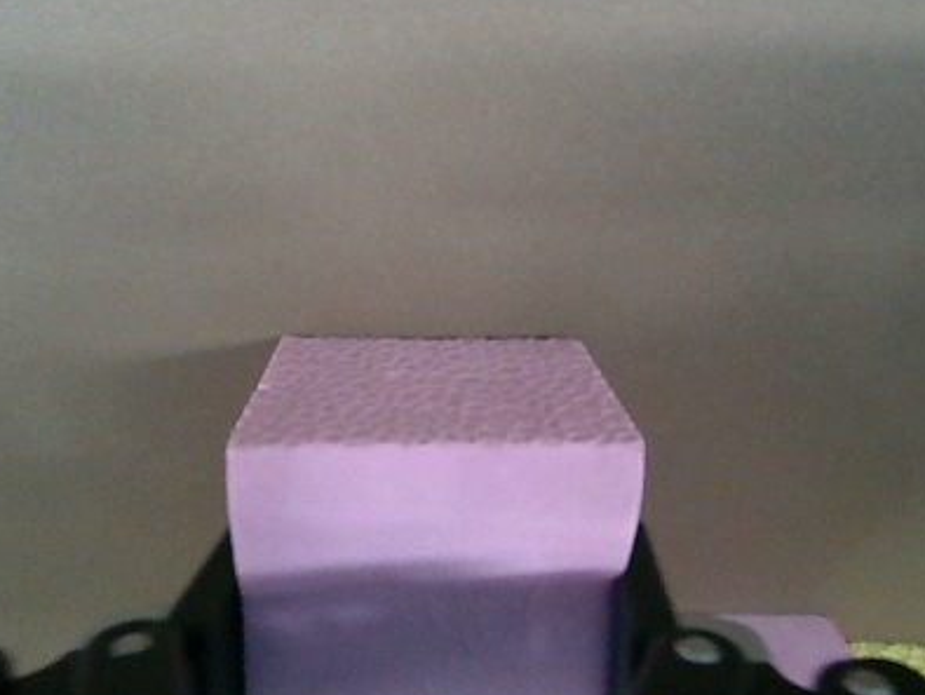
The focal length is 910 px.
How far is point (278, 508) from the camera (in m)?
0.127
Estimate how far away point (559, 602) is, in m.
0.134
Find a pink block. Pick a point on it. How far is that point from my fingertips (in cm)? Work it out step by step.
Where the fingertips would meet: pixel (438, 591), depth ≈ 16.4 cm
Pink block: pixel (433, 494), depth ≈ 12.8 cm
Ahead = object depth - fingertip depth = 12.8 - 16.4 = -3.6 cm
Right of the fingertips ≈ 0.2 cm
Down from the fingertips ≈ -2.8 cm
Straight-line distance = √(ahead² + right² + down²) = √((-3.6)² + 0.2² + (-2.8)²) = 4.6 cm
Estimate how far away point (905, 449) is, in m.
0.202
